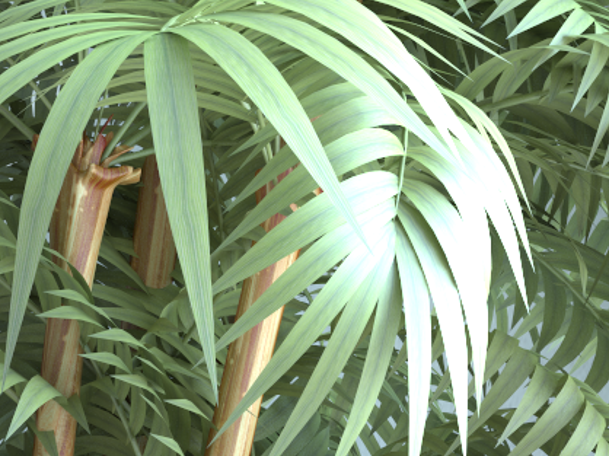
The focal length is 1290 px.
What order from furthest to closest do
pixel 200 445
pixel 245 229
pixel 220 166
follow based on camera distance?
1. pixel 220 166
2. pixel 200 445
3. pixel 245 229

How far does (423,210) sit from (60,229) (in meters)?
0.32

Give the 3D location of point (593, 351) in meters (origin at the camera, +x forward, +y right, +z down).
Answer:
(1.15, 0.25, 0.11)

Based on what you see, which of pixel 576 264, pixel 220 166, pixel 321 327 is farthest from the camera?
pixel 576 264

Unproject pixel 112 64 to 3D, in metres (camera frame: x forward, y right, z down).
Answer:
(0.29, -0.04, -0.04)

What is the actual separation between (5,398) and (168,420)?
0.94 ft

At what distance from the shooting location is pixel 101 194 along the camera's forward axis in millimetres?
711

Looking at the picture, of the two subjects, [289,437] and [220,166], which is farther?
[220,166]

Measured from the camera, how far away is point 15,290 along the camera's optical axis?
0.25 m

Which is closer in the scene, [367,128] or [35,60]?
[35,60]

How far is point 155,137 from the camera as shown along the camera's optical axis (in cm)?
27

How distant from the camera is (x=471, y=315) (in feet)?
1.41

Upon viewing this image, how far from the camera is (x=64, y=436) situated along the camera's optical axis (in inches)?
27.3

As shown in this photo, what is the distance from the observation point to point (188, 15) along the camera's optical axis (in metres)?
0.36

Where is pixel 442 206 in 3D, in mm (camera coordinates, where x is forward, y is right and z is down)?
(445, 46, -7)

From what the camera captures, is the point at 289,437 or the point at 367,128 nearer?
the point at 289,437

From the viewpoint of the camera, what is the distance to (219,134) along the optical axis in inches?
29.5

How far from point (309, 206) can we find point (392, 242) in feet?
0.10

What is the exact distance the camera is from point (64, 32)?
313 mm

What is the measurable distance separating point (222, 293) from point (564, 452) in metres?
0.22

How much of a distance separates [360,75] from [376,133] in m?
0.18

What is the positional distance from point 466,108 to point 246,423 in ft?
0.83

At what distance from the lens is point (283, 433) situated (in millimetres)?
422
